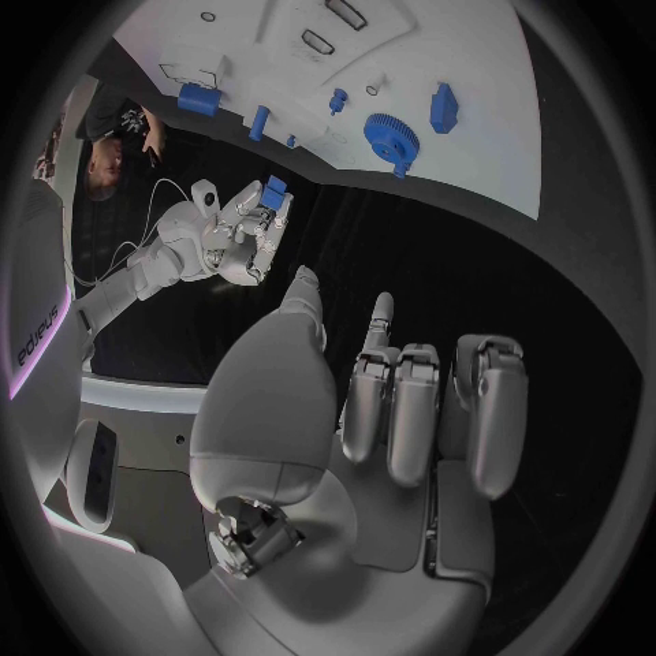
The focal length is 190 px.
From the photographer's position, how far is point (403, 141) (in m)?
0.140

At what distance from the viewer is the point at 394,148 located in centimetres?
14.9

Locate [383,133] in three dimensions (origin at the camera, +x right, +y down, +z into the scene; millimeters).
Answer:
(55, -157, 144)

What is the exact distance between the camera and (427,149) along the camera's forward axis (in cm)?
14.5

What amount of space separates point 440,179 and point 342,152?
0.170 meters

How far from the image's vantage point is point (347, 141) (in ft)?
0.718

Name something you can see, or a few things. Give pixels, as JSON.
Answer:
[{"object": "small blue block", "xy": [274, 192]}]

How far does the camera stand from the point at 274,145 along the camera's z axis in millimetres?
372

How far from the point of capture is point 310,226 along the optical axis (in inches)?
47.06

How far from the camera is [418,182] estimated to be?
0.243 meters

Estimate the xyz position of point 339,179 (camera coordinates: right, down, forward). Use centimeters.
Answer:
(2.9, -32.4, 44.7)

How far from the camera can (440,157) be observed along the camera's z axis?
0.468ft
